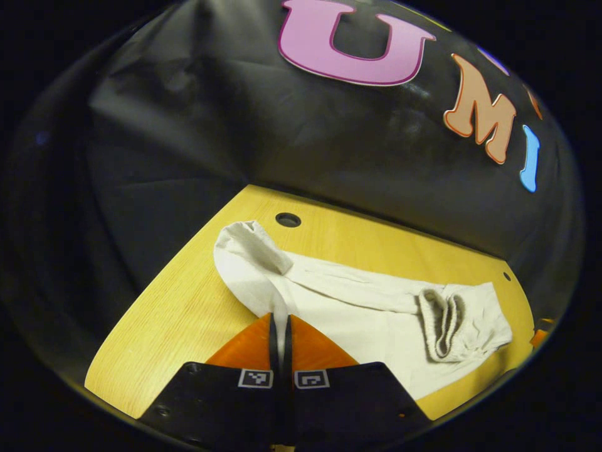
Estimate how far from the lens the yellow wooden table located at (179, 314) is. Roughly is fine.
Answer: 18 centimetres.
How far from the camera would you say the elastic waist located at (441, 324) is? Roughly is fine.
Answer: 21 centimetres.
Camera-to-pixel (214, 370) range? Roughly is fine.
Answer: 6 centimetres.
